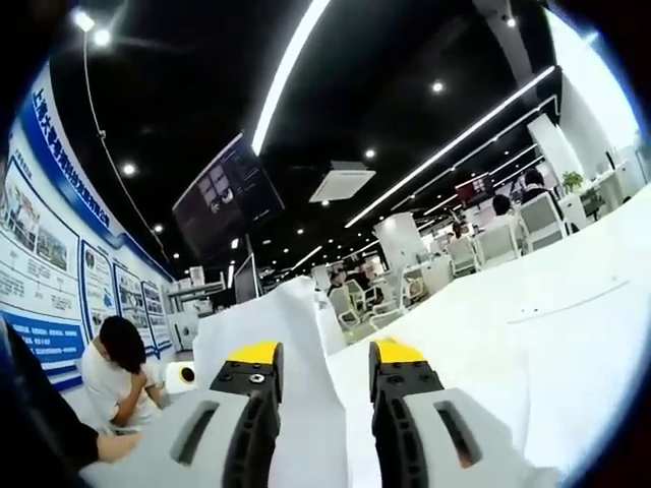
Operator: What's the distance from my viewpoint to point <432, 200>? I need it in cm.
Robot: Somewhere near 518 cm.
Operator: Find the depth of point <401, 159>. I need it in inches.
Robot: I'd say 150 in.
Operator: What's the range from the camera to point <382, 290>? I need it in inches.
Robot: 166 in from the camera.
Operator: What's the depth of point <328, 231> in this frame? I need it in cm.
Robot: I'd estimate 537 cm.
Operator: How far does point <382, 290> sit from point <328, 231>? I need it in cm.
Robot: The distance is about 205 cm.
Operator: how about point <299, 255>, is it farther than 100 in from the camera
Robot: Yes
